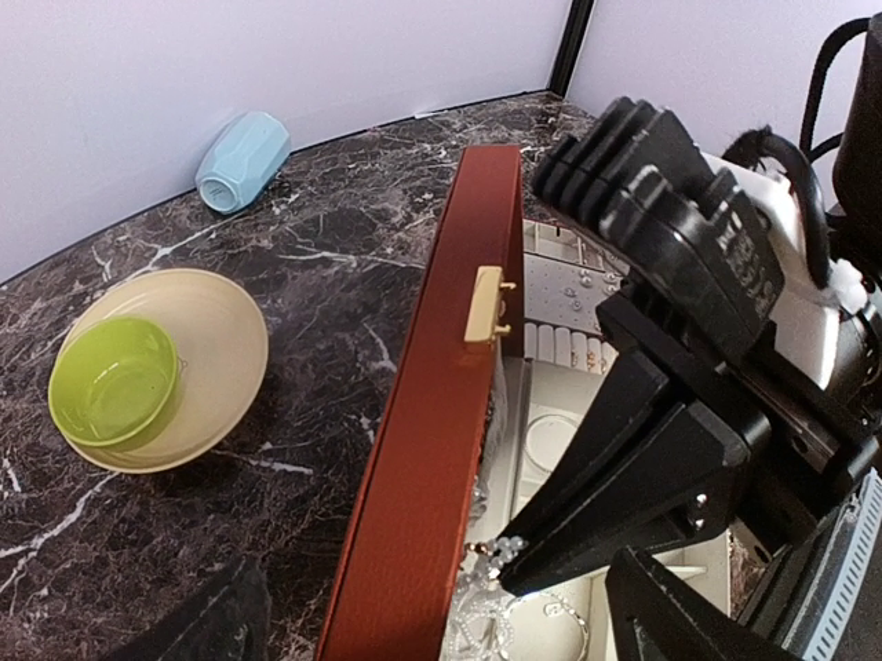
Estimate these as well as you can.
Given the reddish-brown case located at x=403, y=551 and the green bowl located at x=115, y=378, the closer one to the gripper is the reddish-brown case.
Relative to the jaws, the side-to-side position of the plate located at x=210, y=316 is 19.8 centimeters left.
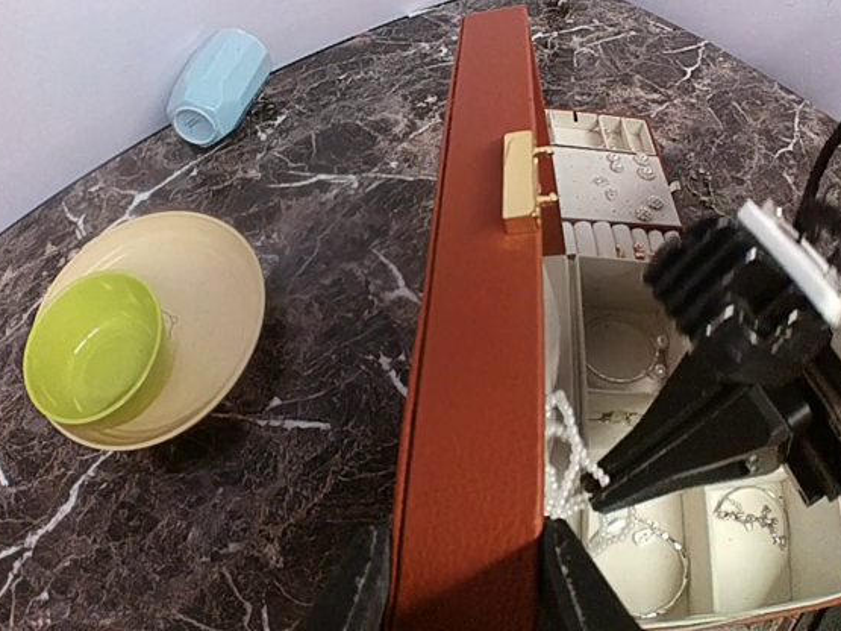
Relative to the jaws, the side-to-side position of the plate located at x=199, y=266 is 19.8 centimeters left.
